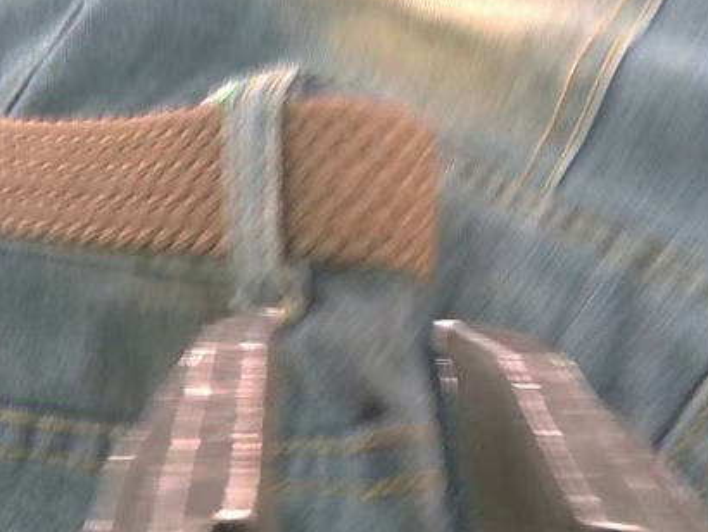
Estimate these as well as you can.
(1) Along the viewing direction, how far away is the point at (156, 135)? Tell me briefly.
Solution: Maybe 0.113 metres.
(2) What's the straight distance from the point at (156, 135) over to the point at (403, 197)? Tell me briefly.
Solution: About 0.044 metres apart.
(3) Depth check: which is nearer the camera, the point at (227, 164) or the point at (589, 183)? Tell me briefly.
Solution: Closer: the point at (227, 164)
(4) What's the camera depth reading for the point at (403, 197)? Tell me briefly.
Solution: Depth: 0.103 metres.
(5) Could you figure out which of the point at (12, 180) and the point at (406, 399) is farther away? Answer in a sentence.
Solution: The point at (12, 180) is farther.
